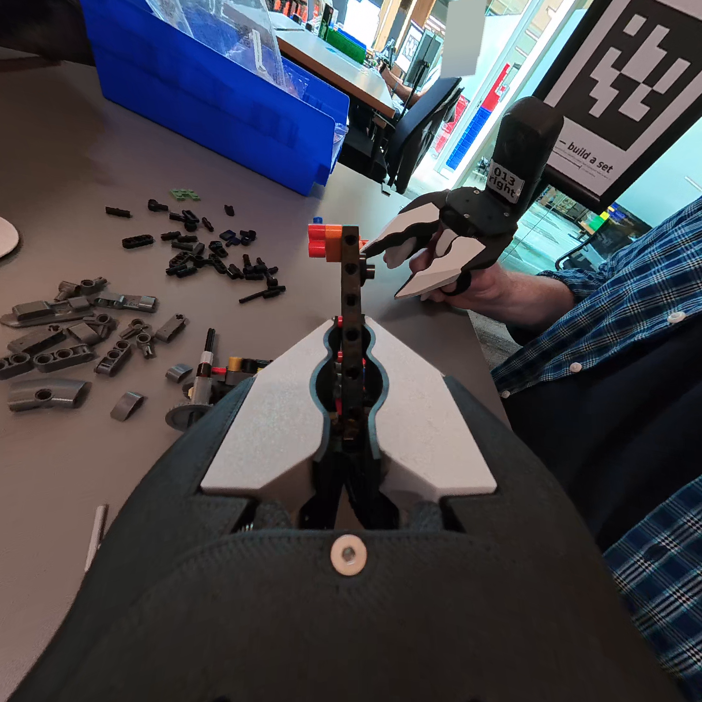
Subtracting the depth of the spot at pixel (144, 219) from that of the spot at pixel (55, 40) gives 0.101 meters.
The depth of the spot at pixel (247, 249) is 0.295 meters.
From the viewpoint of this photo, the spot at pixel (396, 417) is 0.080 meters away.
The distance from the camera to the spot at pixel (395, 76) comes out to 2.855 meters.
From the viewpoint of this photo, the spot at pixel (531, 411) is 0.310 meters away.
Relative to the camera, the spot at pixel (480, 483) sits at a depth of 0.064 meters.
